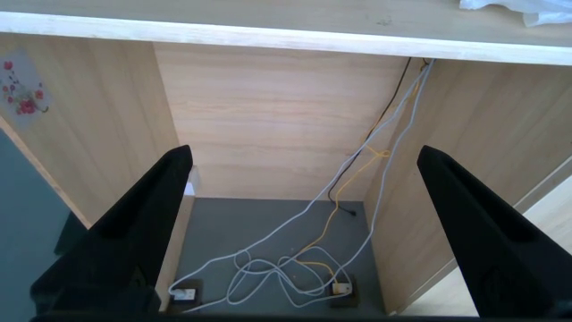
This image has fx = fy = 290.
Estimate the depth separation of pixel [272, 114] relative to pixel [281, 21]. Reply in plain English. By about 690 millimeters.
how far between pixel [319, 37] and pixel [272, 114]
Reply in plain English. It's about 705 millimeters.
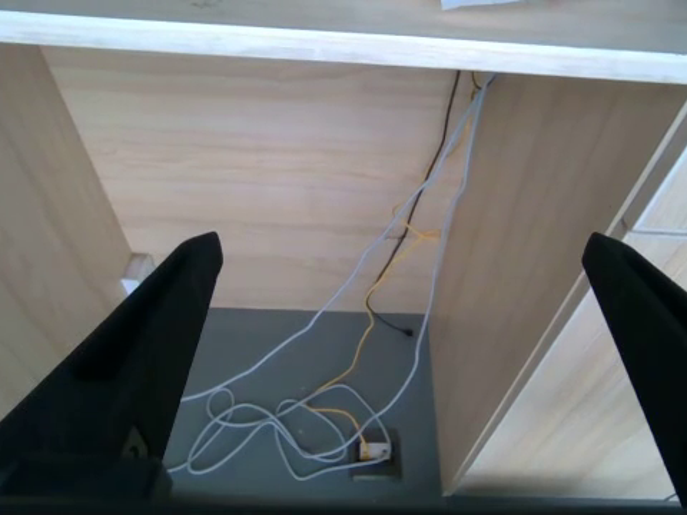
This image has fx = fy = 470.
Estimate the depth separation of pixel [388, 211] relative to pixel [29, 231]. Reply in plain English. By about 205 millimeters.
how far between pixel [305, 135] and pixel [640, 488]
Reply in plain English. It's about 874 millimeters.
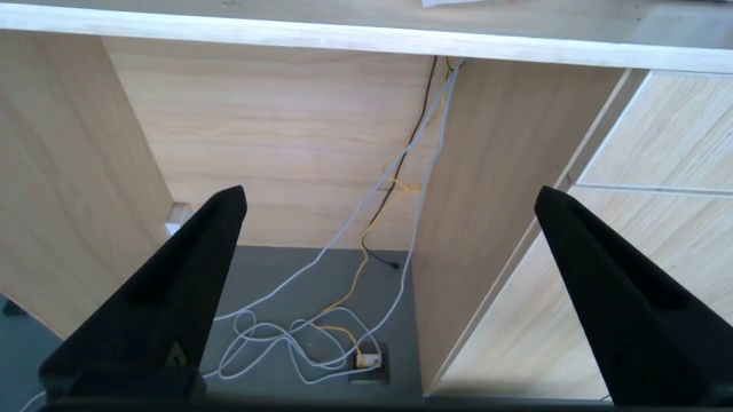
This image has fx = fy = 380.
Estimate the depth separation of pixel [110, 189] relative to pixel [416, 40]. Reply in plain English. By about 575 millimeters.
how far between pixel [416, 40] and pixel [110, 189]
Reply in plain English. It's about 833 millimeters.
